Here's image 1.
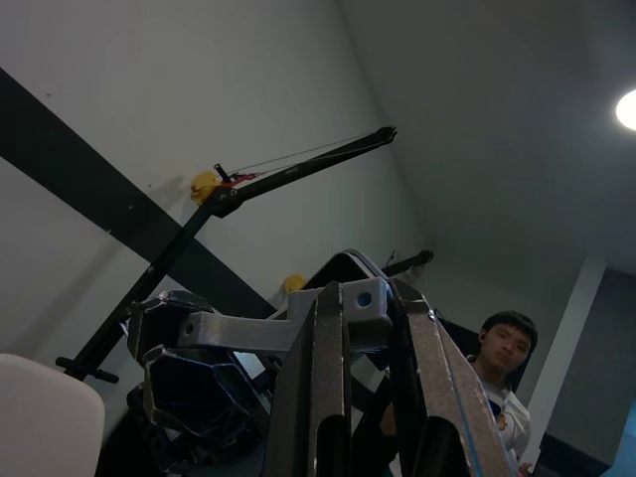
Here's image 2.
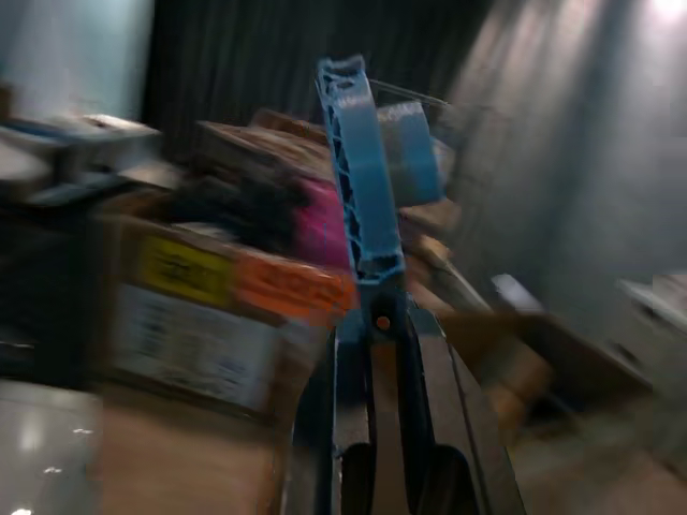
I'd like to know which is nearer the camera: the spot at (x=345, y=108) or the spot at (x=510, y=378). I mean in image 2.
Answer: the spot at (x=345, y=108)
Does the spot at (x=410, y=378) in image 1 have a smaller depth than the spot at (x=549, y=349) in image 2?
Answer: yep
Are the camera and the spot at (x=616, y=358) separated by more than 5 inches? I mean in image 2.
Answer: yep
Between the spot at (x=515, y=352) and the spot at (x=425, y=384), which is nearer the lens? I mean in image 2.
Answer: the spot at (x=425, y=384)
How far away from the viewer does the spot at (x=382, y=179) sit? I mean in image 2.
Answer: 3 inches
